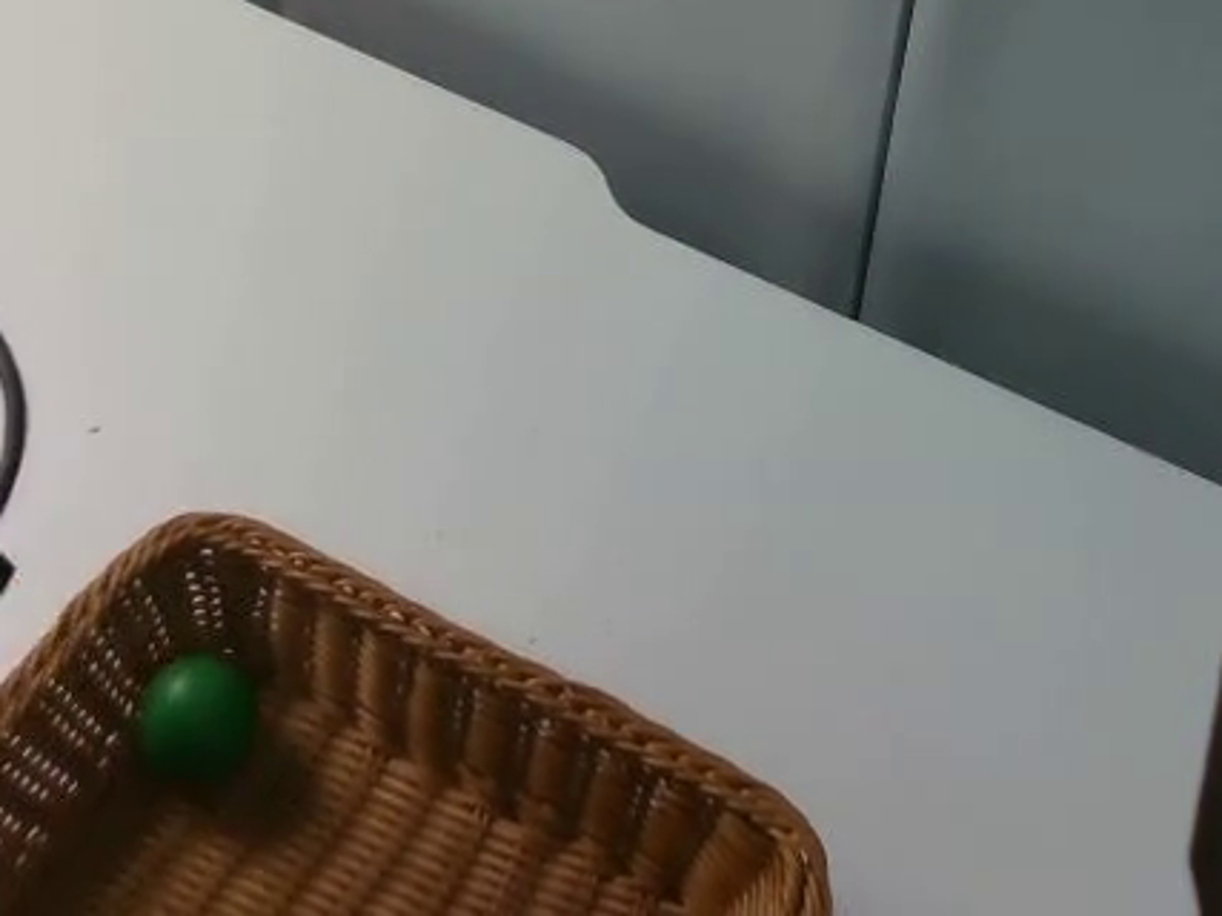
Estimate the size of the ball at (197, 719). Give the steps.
Actual span ≈ 4.6 cm
Opposite edges: (197, 656), (197, 780)
Span in pixels = 780 − 656 = 124 px
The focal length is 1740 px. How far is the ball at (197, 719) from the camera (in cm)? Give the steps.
Distance = focal length × actual span / span in pixels = 1740 × 4.6 / 124 = 64.5 cm
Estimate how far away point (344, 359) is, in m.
0.815
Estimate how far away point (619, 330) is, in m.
0.833
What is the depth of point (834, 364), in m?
0.827
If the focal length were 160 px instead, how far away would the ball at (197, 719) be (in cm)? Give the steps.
Distance = focal length × actual span / span in pixels = 160 × 4.6 / 124 = 5.9 cm
